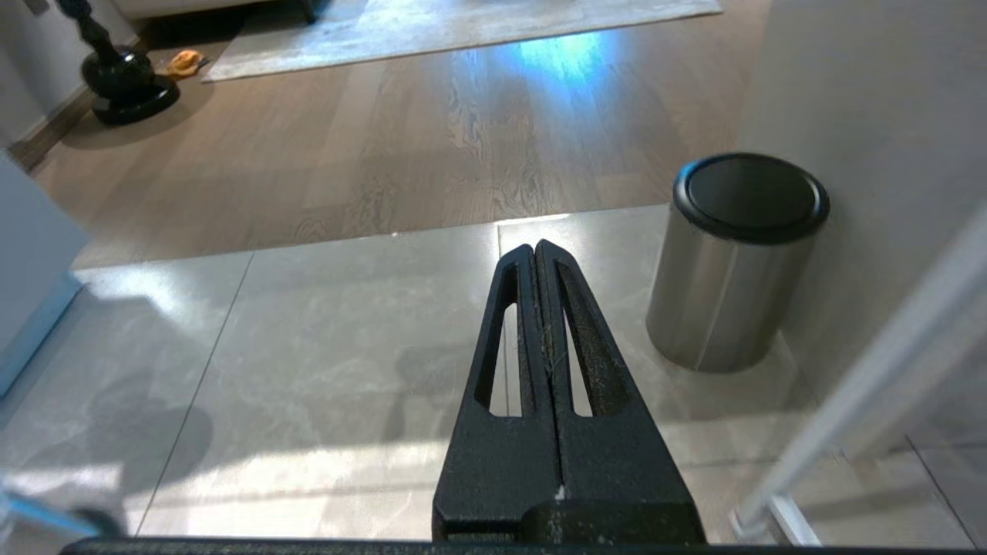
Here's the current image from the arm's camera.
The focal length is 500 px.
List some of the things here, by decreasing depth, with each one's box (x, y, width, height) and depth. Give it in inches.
- orange cloth: [167, 50, 36, 29]; 74.0 in
- black pedestal base: [92, 76, 88, 49]; 66.5 in
- white panel: [0, 153, 87, 200]; 39.1 in
- stainless steel trash can: [646, 153, 183, 219]; 25.9 in
- white panel: [739, 0, 248, 396]; 23.6 in
- white metal stand: [730, 205, 257, 340]; 11.2 in

